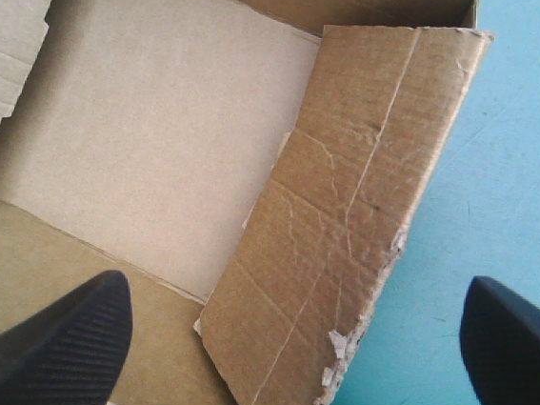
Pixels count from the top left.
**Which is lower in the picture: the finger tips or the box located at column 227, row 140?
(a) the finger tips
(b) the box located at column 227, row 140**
(a) the finger tips

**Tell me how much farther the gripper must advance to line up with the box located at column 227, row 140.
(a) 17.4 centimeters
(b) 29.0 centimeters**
(a) 17.4 centimeters

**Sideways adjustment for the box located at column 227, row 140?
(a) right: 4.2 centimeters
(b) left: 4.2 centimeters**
(b) left: 4.2 centimeters

